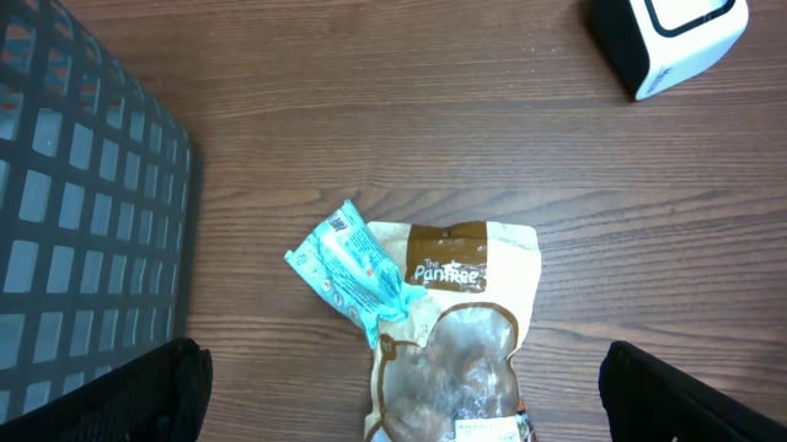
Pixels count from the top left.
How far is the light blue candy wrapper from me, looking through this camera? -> 33 centimeters
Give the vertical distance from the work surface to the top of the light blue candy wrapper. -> 6 centimeters
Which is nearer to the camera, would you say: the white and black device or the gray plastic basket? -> The gray plastic basket
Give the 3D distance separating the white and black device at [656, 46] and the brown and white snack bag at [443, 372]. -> 32 centimeters
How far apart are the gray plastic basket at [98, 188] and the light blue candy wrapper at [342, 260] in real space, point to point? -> 17 centimeters
